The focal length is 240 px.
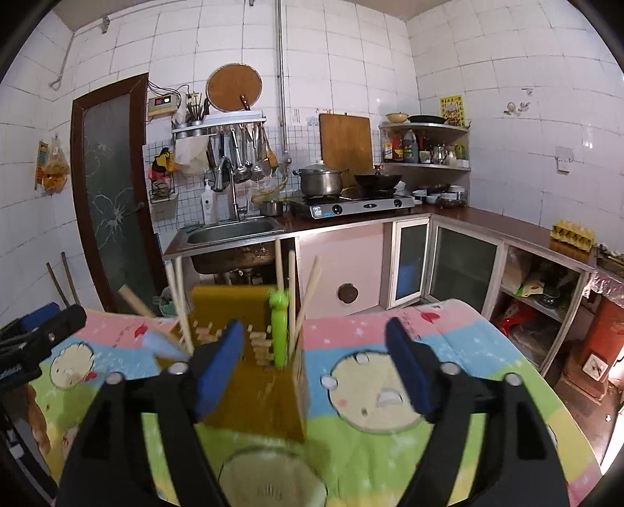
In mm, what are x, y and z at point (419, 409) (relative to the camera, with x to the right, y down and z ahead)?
(37, 52, 64)

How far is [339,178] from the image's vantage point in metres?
1.30

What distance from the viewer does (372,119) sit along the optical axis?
1.68 meters

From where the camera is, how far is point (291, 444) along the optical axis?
8.45 inches

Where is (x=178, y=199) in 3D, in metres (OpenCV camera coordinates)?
(-0.862, -0.364, 1.343)

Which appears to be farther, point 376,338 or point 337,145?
point 337,145

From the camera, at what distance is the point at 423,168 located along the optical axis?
1.90 metres

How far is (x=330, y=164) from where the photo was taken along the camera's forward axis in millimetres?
1637

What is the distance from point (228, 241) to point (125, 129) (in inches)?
45.72

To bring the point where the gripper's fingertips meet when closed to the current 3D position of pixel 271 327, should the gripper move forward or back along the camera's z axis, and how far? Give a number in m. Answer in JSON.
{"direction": "forward", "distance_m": 0.125}

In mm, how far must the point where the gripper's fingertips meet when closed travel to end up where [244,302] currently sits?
138

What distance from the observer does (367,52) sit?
146.0 centimetres

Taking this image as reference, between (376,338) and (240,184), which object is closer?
(376,338)

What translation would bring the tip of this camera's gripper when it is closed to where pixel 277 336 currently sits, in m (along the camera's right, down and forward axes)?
(-0.036, 0.043, 0.098)

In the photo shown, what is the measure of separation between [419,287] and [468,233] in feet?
1.87

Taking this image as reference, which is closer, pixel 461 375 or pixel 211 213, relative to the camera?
pixel 461 375

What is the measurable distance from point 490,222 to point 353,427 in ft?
4.74

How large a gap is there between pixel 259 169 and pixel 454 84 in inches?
69.54

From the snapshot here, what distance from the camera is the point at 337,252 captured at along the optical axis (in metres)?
1.29

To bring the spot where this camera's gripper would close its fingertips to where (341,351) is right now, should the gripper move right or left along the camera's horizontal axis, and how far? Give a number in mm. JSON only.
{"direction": "right", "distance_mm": 44}

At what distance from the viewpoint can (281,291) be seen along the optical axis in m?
0.23

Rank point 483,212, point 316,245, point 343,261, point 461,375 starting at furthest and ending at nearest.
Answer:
point 483,212
point 343,261
point 316,245
point 461,375

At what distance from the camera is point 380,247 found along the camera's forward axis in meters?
1.40

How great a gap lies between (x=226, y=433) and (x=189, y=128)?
148.1cm

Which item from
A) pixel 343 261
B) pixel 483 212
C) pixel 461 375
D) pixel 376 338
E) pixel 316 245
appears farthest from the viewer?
pixel 483 212

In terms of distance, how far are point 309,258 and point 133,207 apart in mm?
1218

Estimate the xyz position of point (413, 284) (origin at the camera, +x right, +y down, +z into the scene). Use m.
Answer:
(0.702, 0.199, 1.558)
